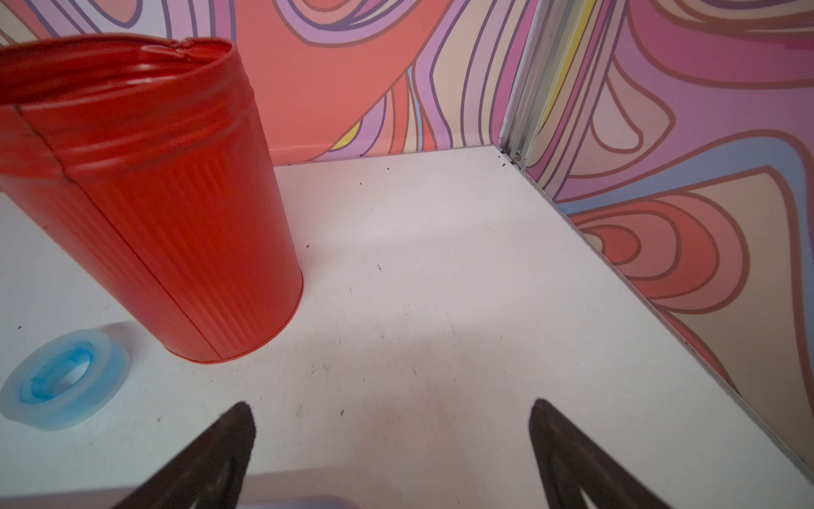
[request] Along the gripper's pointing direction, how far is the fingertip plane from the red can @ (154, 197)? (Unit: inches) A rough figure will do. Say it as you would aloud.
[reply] Two inches.
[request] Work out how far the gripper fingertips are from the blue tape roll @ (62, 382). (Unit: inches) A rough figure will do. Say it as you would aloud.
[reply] Nine inches.
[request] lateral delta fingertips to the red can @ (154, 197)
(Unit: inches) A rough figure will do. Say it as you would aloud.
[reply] Four inches left.
